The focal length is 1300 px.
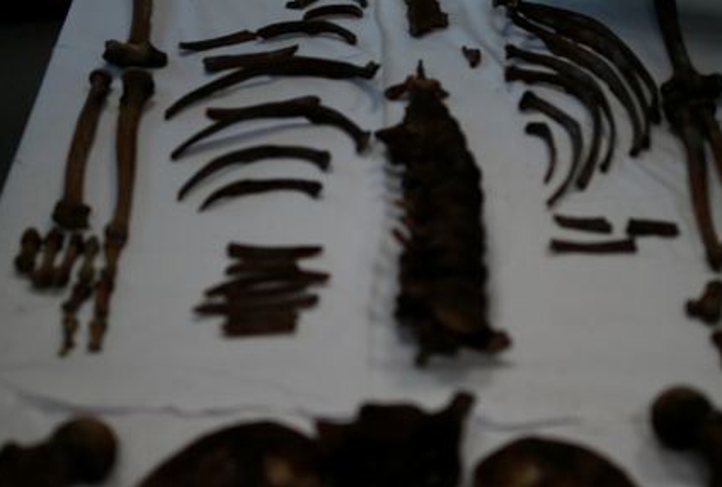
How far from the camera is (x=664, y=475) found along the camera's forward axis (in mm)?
2385

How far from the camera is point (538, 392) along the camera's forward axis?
2.55m

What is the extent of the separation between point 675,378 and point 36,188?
1.54 meters

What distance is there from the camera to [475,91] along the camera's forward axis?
11.2 ft

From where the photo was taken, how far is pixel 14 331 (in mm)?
2724

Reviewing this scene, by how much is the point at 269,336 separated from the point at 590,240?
76 centimetres

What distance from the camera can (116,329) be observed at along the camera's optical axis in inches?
107

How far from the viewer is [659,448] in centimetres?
244

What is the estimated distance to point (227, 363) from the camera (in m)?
2.64

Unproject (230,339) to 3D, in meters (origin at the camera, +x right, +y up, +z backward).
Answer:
(-0.27, -0.20, -2.69)

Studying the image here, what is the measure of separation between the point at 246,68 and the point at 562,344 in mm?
1291

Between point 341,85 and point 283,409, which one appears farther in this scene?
point 341,85

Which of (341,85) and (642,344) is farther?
(341,85)

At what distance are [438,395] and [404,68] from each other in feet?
4.06

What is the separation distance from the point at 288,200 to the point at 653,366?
3.13 feet

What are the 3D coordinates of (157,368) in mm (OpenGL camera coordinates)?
(-407, -250, -2631)

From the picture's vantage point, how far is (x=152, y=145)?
3.26 m

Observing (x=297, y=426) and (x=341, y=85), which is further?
(x=341, y=85)

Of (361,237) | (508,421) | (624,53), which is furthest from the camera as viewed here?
(624,53)

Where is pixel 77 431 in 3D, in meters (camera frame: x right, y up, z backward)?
(-0.51, -0.34, -2.39)

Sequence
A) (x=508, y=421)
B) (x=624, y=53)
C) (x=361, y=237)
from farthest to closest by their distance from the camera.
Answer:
(x=624, y=53)
(x=361, y=237)
(x=508, y=421)

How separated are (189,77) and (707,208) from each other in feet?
4.64

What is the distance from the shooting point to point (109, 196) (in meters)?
3.08
